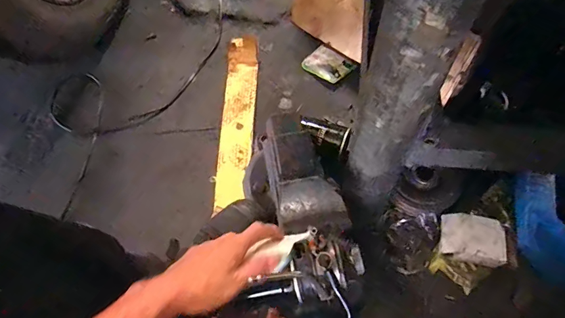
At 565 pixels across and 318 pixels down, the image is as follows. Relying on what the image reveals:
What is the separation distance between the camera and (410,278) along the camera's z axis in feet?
2.393

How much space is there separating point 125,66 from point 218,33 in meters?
0.267

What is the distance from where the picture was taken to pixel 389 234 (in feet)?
2.517

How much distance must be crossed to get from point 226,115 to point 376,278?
493 millimetres

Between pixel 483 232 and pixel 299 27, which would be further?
pixel 299 27

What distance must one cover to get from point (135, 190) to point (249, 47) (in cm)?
46.6

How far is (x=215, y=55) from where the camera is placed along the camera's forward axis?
1049mm

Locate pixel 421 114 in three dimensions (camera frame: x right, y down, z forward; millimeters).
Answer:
(168, -54, 468)

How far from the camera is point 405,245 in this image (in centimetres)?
75.3

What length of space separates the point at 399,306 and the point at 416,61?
49.8 centimetres

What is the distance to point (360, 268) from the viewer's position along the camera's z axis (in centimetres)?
49.9

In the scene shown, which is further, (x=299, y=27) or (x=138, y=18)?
(x=138, y=18)

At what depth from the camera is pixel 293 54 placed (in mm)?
1021

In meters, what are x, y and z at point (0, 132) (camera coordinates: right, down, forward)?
(-0.678, -0.064, 0.934)

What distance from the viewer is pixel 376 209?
0.787 metres

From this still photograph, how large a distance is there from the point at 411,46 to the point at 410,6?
0.142 ft

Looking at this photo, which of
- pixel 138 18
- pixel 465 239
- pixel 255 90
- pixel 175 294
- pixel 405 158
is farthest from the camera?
pixel 138 18

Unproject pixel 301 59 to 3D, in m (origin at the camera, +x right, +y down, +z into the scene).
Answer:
(0.051, -0.260, 1.014)

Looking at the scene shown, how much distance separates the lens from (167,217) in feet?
2.679

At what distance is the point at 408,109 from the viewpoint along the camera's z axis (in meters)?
0.459

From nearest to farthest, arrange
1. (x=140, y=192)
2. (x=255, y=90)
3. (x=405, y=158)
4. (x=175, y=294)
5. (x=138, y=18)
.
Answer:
1. (x=175, y=294)
2. (x=405, y=158)
3. (x=140, y=192)
4. (x=255, y=90)
5. (x=138, y=18)

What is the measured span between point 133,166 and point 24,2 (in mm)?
419

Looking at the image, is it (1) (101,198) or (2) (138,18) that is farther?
(2) (138,18)
